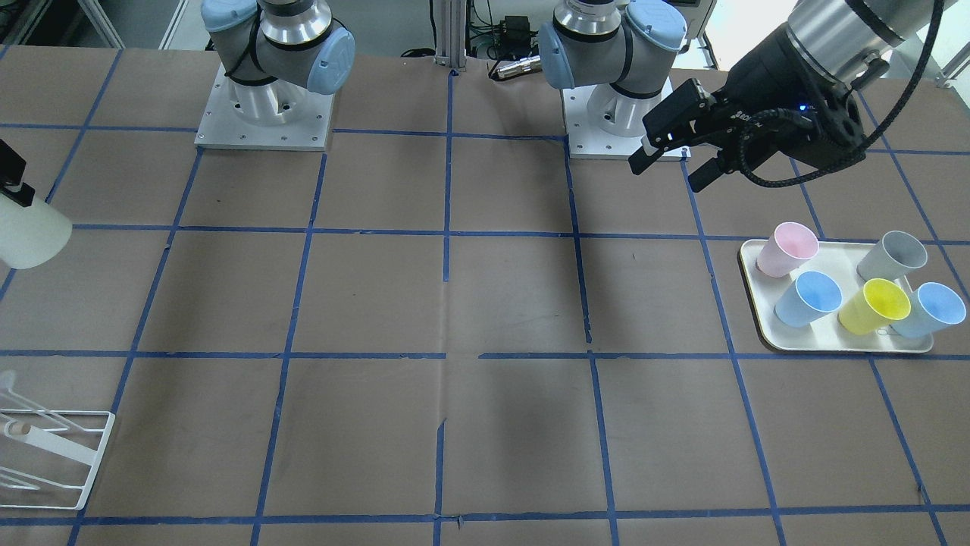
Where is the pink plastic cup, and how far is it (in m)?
(793, 243), 0.936 m
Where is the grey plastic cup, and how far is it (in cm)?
(897, 253), 93.1 cm
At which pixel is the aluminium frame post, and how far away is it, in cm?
(449, 15), 109.3 cm
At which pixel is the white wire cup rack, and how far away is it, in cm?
(47, 457), 74.0 cm
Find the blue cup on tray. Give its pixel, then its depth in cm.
(812, 295), 89.6 cm
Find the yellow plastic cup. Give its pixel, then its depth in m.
(880, 302), 0.884 m
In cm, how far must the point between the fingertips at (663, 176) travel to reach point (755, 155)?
9.2
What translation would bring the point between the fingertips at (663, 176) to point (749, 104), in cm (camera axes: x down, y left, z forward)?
-4.0, -3.7, -11.3
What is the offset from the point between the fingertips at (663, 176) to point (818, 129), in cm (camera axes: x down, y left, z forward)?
-0.3, -6.1, -16.8
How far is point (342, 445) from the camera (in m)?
0.77
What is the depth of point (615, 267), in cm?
94.6
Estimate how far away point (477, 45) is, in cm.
223.8
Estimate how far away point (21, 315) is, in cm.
84.9
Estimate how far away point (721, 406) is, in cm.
83.1
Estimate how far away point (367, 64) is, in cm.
117.7
